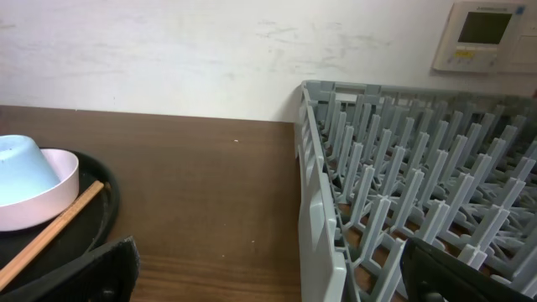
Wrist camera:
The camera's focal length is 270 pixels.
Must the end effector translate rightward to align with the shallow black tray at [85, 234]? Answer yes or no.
no

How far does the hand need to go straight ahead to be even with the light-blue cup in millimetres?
188

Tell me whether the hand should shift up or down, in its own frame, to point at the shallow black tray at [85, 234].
down

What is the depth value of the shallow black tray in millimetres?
308

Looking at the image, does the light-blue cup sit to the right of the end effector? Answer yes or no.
no

